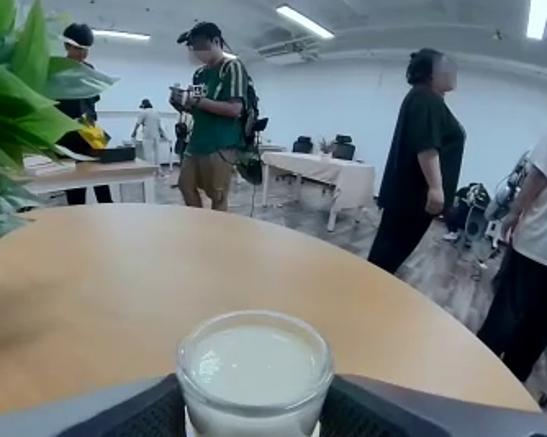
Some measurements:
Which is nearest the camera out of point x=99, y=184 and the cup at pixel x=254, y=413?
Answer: The cup at pixel x=254, y=413
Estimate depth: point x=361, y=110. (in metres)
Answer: 4.763 metres
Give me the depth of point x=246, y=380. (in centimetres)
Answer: 6.9 centimetres
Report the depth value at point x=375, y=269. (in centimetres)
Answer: 36.2 centimetres
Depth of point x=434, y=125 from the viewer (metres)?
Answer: 1.049 metres
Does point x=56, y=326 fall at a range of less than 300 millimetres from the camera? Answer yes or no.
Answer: Yes
